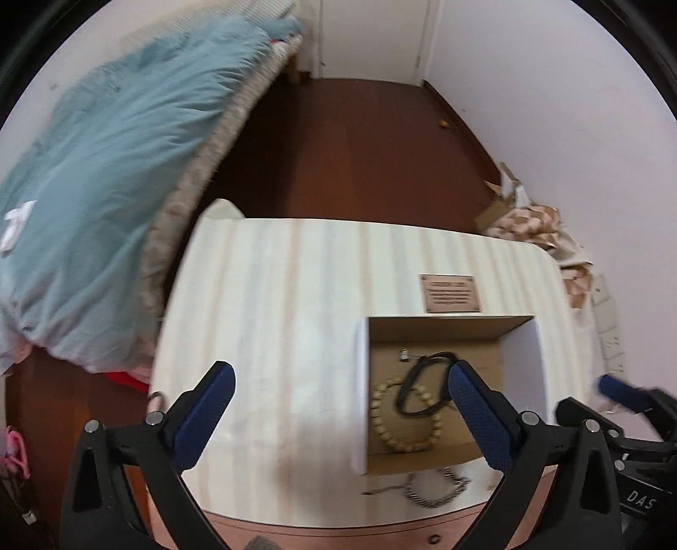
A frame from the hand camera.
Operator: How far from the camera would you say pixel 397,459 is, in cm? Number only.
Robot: 18.5
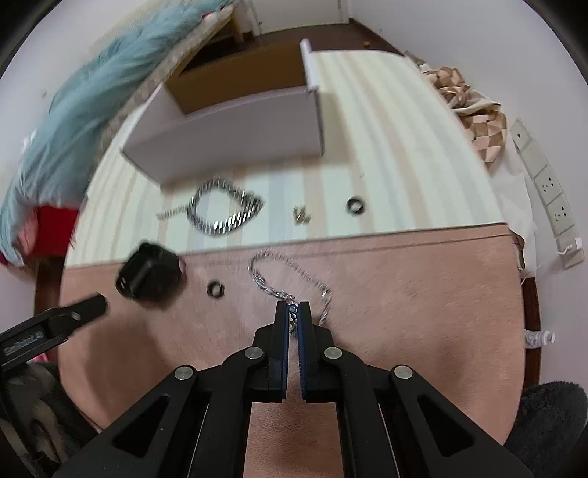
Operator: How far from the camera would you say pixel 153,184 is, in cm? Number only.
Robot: 22.0
